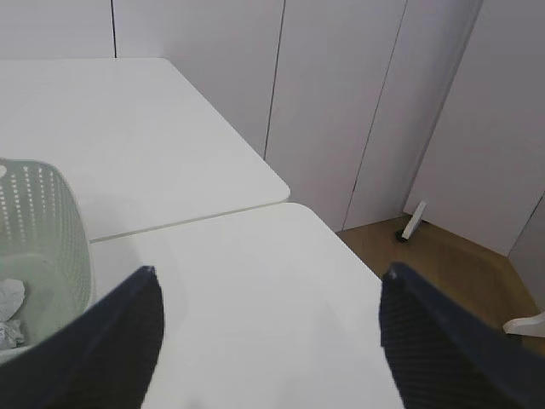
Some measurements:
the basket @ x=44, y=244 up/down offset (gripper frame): Down: 0.138 m.
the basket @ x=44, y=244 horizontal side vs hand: Left.
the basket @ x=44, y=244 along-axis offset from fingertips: 0.243 m.
